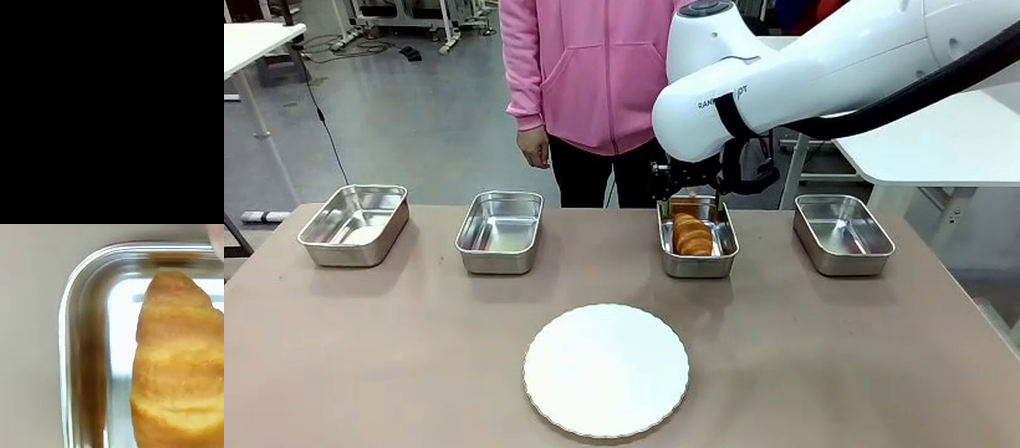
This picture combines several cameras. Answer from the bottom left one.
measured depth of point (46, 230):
21.2 centimeters.
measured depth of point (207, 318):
18.1 centimeters.
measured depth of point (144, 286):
20.9 centimeters.
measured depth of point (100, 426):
22.3 centimeters.
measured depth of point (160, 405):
17.8 centimeters.
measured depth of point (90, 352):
20.9 centimeters.
